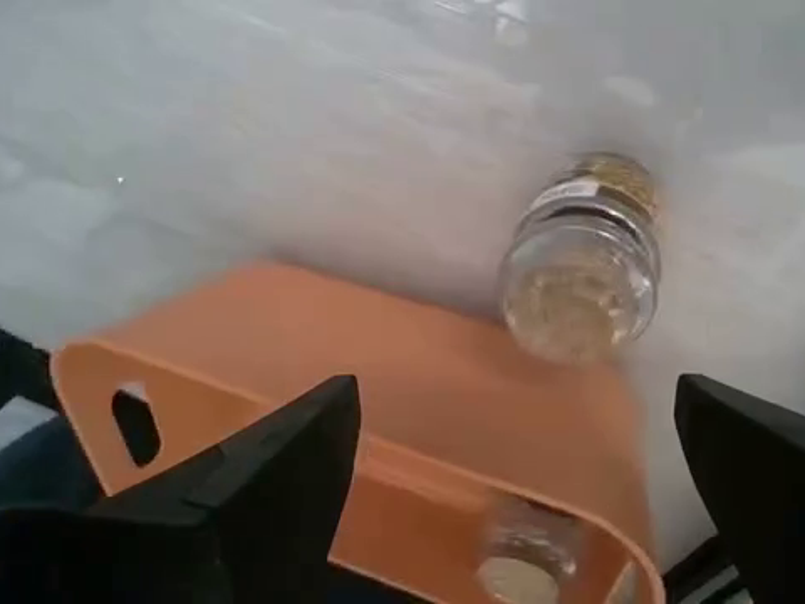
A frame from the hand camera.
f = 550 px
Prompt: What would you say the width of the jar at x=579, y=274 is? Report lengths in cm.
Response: I'd estimate 3.7 cm.

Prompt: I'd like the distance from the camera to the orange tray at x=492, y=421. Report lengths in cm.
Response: 16.2 cm from the camera.

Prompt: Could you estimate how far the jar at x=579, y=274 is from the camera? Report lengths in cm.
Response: Around 12.4 cm.

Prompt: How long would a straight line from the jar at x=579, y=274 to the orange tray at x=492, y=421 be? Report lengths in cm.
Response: About 6.0 cm apart.

